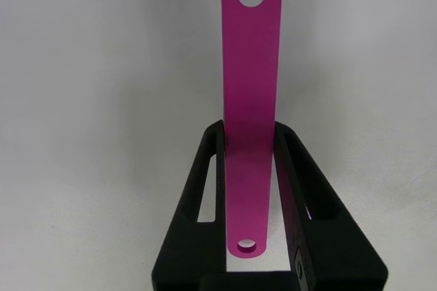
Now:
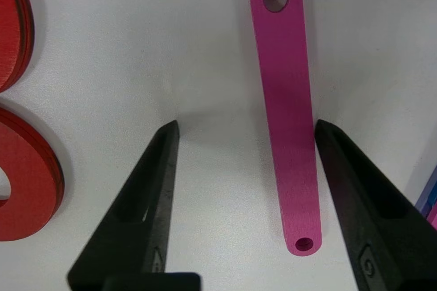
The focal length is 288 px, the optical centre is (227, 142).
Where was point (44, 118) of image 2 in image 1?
out of view
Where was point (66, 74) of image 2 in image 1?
out of view
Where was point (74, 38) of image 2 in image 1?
out of view
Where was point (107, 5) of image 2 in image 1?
out of view
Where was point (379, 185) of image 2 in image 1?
on the gripper
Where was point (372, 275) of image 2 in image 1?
on the gripper
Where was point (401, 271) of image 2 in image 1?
on the gripper
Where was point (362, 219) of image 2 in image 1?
on the gripper
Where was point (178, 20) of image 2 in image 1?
out of view
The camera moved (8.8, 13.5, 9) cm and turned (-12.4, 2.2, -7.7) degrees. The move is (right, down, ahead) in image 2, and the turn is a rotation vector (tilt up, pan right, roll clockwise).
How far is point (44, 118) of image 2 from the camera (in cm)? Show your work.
Match in image 1: out of view, so can't triangulate
Depth: about 12.3 cm
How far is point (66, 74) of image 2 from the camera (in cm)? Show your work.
Match in image 1: out of view, so can't triangulate
Depth: about 11.5 cm
